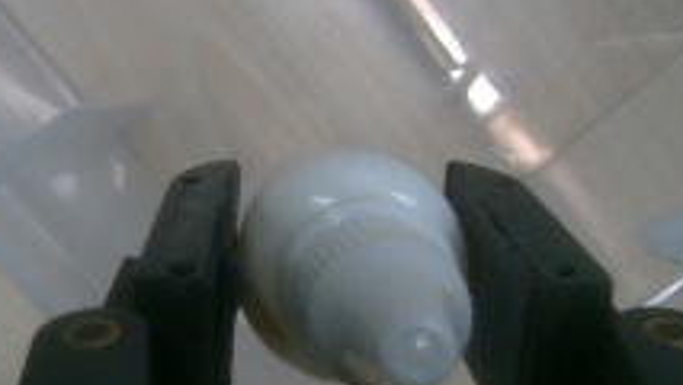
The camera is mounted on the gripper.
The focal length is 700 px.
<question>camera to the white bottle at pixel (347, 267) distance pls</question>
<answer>78 millimetres</answer>
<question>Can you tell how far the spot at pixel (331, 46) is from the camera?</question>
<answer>212 millimetres</answer>
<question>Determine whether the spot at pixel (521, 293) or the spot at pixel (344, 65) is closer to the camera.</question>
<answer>the spot at pixel (521, 293)</answer>
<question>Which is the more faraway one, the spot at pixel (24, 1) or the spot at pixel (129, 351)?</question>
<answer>the spot at pixel (24, 1)</answer>
